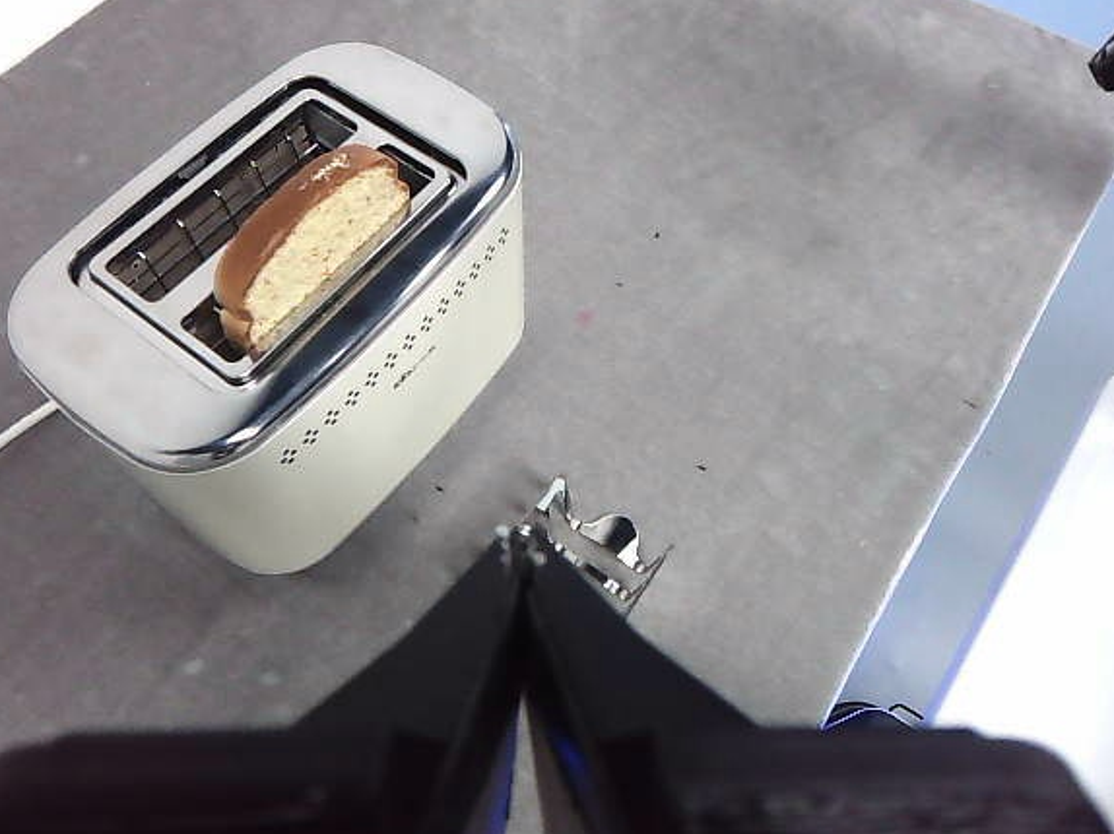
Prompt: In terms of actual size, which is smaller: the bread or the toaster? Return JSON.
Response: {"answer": "bread"}

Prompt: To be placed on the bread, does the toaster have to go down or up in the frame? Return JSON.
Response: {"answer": "up"}

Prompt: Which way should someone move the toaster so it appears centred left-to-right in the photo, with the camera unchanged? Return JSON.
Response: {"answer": "right"}

